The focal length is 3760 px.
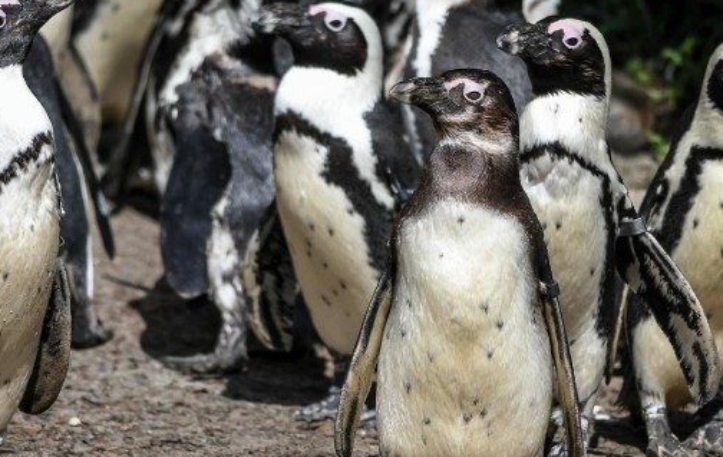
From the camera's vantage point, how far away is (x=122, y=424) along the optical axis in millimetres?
11806

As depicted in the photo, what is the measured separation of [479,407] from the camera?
9.13 metres

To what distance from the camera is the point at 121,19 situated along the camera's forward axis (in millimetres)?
17091

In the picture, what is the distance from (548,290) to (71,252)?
407 cm

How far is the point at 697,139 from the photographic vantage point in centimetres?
1108

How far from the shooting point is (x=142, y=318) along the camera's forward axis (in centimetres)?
1408

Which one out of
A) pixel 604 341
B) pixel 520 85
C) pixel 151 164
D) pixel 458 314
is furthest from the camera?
pixel 151 164

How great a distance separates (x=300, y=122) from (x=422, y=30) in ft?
6.57

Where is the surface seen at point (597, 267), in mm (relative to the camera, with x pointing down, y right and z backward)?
(108, 660, -10524)

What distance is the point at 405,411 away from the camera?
366 inches

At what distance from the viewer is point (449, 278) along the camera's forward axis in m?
9.01

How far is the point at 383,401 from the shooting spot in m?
9.42

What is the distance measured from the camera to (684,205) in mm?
11079

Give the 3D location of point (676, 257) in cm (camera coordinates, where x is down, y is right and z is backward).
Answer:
(8, 93, -1110)

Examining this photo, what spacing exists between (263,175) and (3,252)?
13.3ft

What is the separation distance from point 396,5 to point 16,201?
24.0 feet

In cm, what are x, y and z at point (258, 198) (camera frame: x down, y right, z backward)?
(-11, -36, -1333)

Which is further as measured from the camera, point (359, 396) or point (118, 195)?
point (118, 195)

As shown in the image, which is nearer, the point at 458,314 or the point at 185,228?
the point at 458,314

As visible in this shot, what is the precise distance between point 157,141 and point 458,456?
18.5ft

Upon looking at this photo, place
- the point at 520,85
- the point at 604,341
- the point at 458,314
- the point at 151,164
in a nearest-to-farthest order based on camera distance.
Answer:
the point at 458,314
the point at 604,341
the point at 520,85
the point at 151,164

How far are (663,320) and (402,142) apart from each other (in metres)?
1.65
